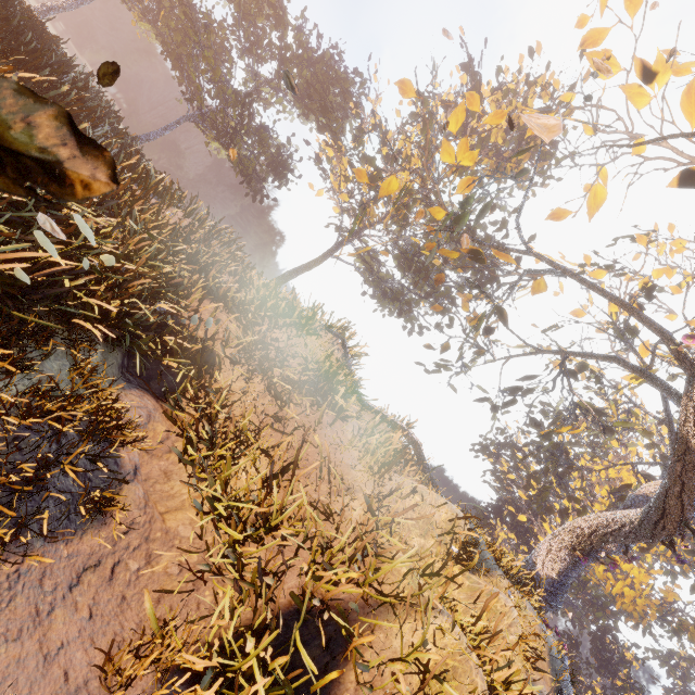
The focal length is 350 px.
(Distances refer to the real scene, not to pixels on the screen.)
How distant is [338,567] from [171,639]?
8.83ft

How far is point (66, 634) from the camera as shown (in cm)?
383

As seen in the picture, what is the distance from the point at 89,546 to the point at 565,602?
5599 cm

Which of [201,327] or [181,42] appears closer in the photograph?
[201,327]

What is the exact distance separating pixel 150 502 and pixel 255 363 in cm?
513

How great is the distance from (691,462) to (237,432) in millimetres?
11910

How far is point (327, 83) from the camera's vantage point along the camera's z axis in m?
27.3

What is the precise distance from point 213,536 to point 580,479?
35732 millimetres

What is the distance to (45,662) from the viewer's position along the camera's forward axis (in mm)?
3502

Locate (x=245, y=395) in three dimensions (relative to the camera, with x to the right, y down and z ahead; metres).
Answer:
(-2.73, 1.30, 9.35)

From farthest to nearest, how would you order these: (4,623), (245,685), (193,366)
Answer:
1. (193,366)
2. (245,685)
3. (4,623)

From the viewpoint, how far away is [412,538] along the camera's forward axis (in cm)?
812

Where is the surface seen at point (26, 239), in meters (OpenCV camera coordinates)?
(-4.56, -1.54, 4.94)

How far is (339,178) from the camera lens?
100 ft

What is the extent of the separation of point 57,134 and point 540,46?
3715 cm

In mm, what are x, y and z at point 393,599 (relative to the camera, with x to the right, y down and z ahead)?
(694, 3797, 5227)

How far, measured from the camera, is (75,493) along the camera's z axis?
182 inches

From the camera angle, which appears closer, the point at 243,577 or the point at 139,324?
the point at 243,577

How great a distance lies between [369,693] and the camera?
4.44 meters

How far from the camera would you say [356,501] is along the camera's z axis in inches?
289

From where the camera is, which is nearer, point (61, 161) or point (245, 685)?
point (61, 161)

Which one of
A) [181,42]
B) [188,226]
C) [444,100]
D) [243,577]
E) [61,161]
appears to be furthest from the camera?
[444,100]

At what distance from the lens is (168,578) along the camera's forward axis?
515 cm
